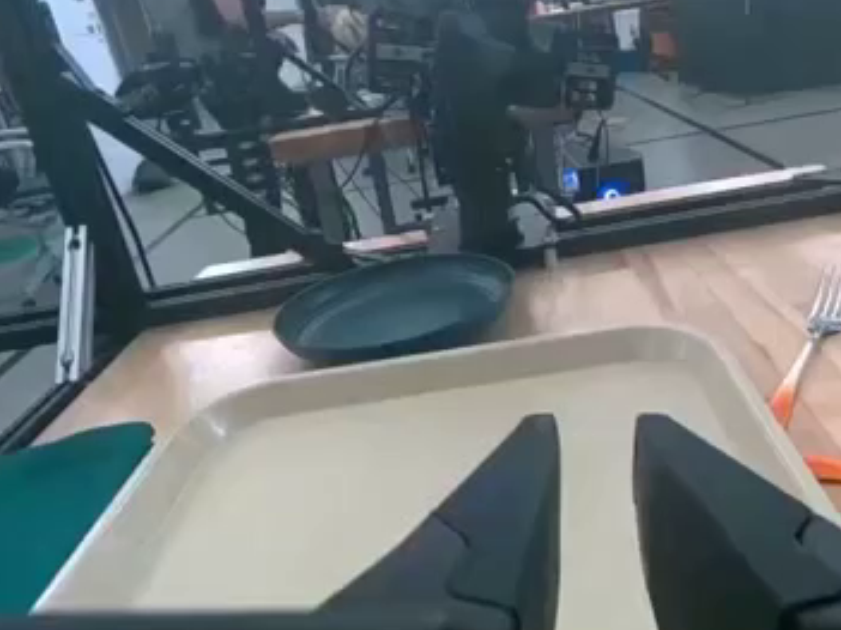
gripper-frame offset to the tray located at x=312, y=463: left 6 in, down 7 in and forward 12 in
